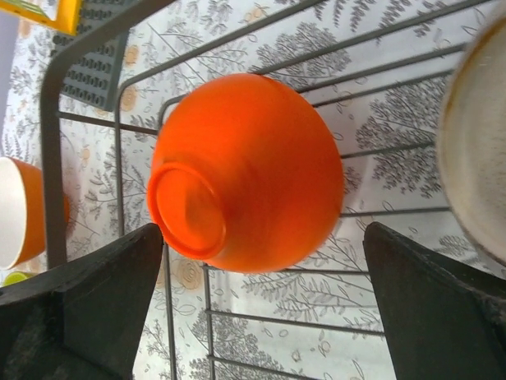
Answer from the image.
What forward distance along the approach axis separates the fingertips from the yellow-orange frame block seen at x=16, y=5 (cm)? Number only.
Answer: 27.8
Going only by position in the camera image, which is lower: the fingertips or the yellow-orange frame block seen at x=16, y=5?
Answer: the fingertips
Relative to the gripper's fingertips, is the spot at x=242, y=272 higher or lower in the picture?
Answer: lower
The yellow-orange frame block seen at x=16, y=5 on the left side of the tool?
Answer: yes
